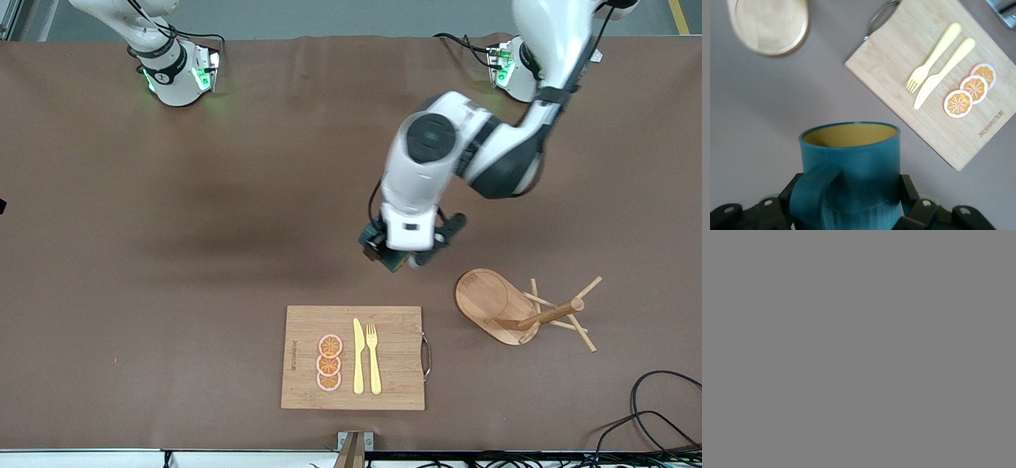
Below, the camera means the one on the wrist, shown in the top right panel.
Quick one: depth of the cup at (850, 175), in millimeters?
112 millimeters

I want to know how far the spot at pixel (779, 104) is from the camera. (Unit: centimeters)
36.3 centimeters

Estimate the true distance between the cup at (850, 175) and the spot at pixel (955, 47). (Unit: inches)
13.9 inches

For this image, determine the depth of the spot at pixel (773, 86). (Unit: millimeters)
359 millimeters

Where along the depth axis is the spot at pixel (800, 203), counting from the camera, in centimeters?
9.5 centimeters

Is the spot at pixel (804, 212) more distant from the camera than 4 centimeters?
yep

